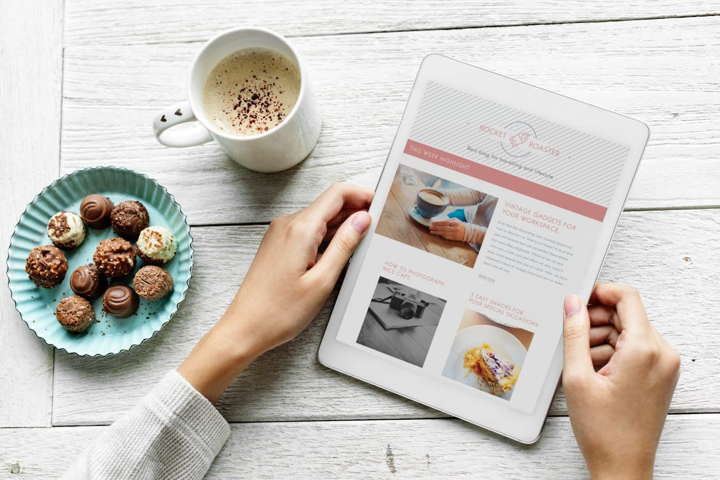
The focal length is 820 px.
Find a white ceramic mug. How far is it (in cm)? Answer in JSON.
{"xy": [248, 146], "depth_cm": 55.3}
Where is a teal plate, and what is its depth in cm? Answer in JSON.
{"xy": [82, 255], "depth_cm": 61.6}
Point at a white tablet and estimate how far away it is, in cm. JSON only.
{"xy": [483, 244], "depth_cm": 59.2}
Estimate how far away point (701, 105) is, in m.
0.614
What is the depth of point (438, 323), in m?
0.595
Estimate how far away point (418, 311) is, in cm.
59.7
